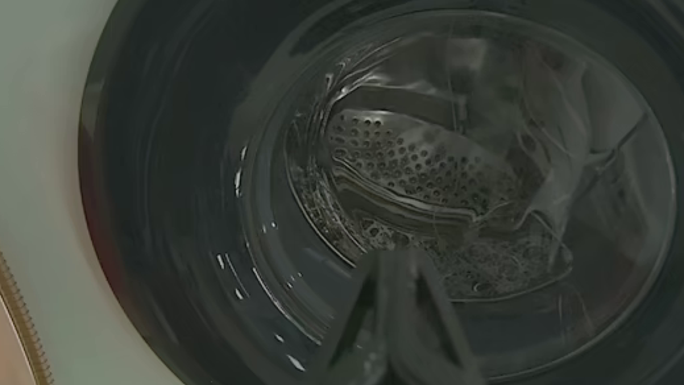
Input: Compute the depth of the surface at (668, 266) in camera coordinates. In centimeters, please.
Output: 42.2 centimeters from the camera.
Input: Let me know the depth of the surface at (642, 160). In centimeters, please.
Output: About 39.9 centimeters.
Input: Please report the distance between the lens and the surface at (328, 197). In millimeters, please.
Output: 500 millimeters or so.
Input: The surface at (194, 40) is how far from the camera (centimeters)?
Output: Its depth is about 39.0 centimeters.
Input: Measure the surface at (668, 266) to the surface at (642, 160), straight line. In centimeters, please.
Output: roughly 8.1 centimeters
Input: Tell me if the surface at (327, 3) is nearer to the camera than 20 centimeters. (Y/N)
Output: N
